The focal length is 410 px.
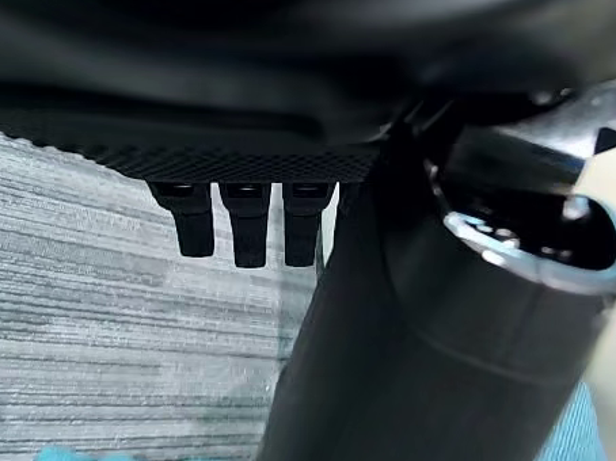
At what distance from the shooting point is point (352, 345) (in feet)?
0.243

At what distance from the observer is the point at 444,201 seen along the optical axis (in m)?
0.062

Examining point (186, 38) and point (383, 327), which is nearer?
point (186, 38)

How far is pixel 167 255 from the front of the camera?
57.5 cm

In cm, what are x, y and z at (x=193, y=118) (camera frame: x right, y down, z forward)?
(-1.7, -1.6, 5.9)

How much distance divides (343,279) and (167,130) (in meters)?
0.039

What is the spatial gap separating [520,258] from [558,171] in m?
0.014

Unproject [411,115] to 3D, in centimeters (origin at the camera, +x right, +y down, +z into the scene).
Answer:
(1.5, -1.7, 6.1)

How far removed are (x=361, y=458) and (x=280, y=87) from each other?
0.068m

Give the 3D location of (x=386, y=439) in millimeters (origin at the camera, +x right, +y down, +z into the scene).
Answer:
(14, 37, 74)

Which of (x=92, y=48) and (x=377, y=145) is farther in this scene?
(x=377, y=145)

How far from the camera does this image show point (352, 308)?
74mm

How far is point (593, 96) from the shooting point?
0.206 feet

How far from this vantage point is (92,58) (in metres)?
0.050

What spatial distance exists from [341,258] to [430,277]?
0.79 inches

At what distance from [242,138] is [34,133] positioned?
0.032 m

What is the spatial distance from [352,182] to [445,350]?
42 millimetres

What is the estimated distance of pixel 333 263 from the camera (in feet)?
0.266

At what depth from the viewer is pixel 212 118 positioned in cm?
5.8

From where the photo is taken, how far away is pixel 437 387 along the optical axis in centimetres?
6.6

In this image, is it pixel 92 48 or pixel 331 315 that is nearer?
pixel 92 48
